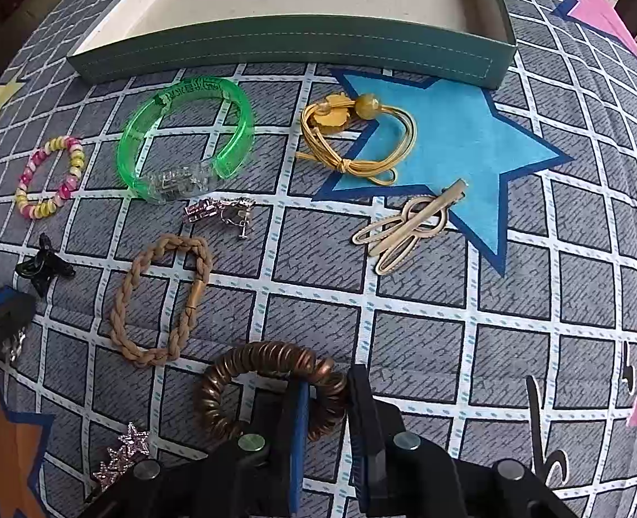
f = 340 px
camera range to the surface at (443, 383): 12.2 cm
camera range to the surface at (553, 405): 11.3 cm
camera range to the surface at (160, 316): 14.0 cm
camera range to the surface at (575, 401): 11.1 cm
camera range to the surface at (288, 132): 16.1 cm
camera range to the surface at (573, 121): 15.2 cm
